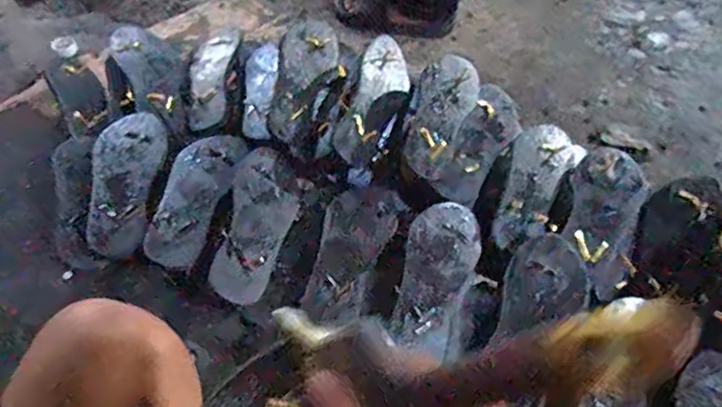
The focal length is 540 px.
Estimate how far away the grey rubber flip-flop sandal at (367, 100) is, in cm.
85.7
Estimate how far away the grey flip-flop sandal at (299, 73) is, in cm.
86.5
